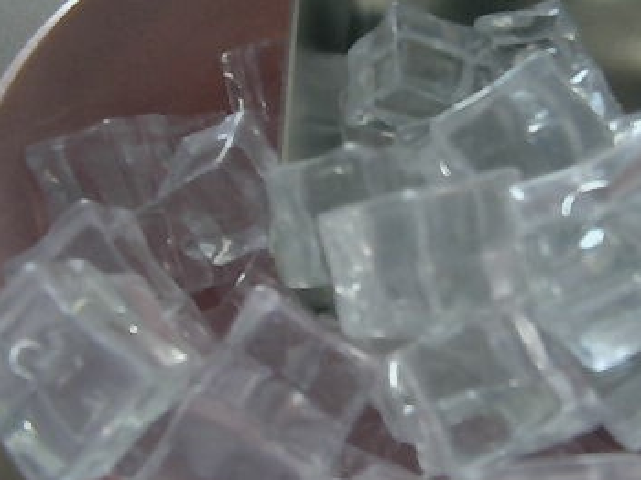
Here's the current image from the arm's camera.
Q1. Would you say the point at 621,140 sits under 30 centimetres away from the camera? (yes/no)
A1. yes

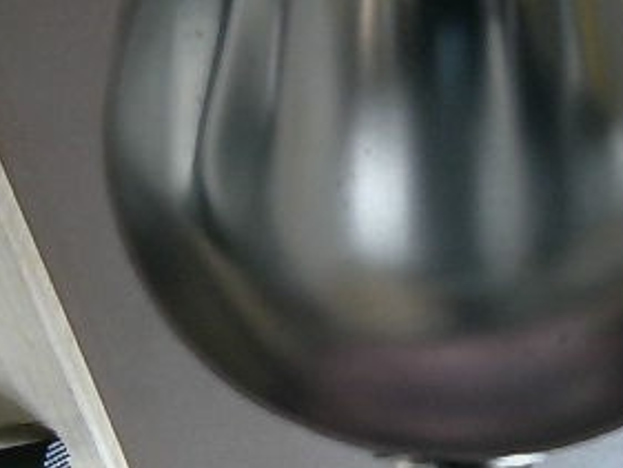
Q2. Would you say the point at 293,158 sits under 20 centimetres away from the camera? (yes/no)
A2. yes

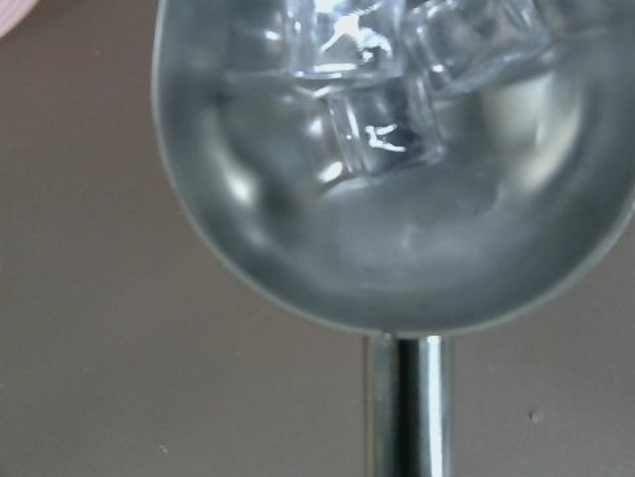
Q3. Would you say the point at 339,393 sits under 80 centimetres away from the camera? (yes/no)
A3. yes

